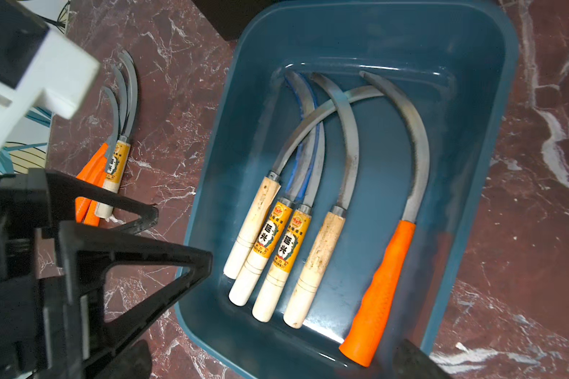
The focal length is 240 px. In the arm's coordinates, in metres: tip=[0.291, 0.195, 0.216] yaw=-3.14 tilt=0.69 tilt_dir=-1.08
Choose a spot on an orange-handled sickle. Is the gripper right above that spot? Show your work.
Orange-handled sickle: at (359, 347)
Spot straight below the gripper: (334, 285)
Error right in the picture ≈ 0.025 m
Error up in the picture ≈ -0.053 m
Picture right, in the arm's axes = (cos(yaw), sin(yaw)) = (cos(-3.14), sin(-3.14)) = (-1.000, -0.002)
Picture up, in the arm's axes = (-sin(yaw), cos(yaw)) = (0.002, -1.000)
Move = error right × picture right + error up × picture up = 0.025 × (-1.000, -0.002) + (-0.053) × (0.002, -1.000) = (-0.025, 0.053) m
Goal = tip + move = (0.291, 0.195) + (-0.025, 0.053) = (0.266, 0.248) m
Length of the move = √((-0.025)² + 0.053²) = 0.059 m
Lined up (within 0.02 m)? 0.059 ≥ 0.02, so no
